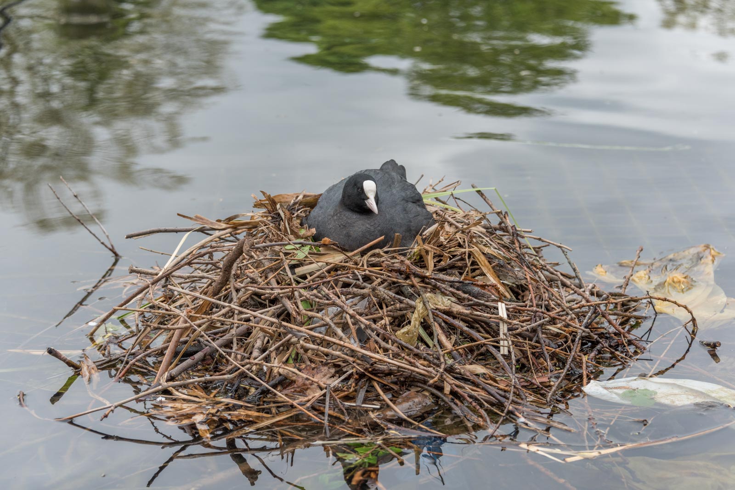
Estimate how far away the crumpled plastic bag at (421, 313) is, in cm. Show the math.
Edge pixels: (440, 293), (400, 339)
Physical span: about 27.2 cm
Span in pixels = sqrt((440 - 400)^2 + (339 - 293)^2) = 61 px
Focal length: about 740 px
Distance = focal length * physical span / span in pixels = 740 * 27.2 / 61 = 330.0 cm
